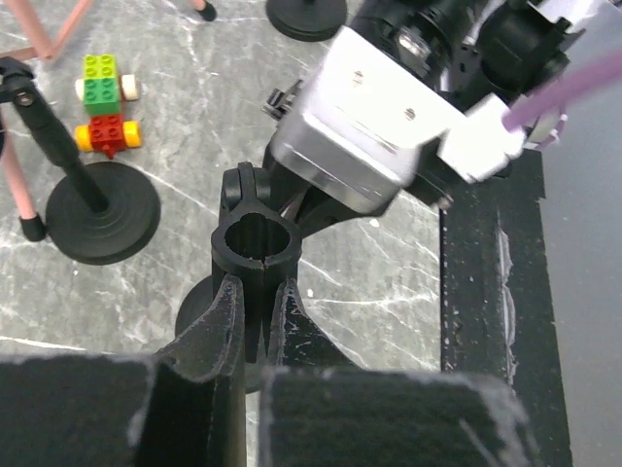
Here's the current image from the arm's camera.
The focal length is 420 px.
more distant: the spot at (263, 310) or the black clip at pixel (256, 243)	the black clip at pixel (256, 243)
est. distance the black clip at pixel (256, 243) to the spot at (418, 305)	31.3 cm
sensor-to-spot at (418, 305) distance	43.1 cm
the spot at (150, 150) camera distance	45.2 cm
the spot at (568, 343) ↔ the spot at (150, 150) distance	48.2 cm
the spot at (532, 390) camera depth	41.1 cm
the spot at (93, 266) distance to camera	39.4 cm
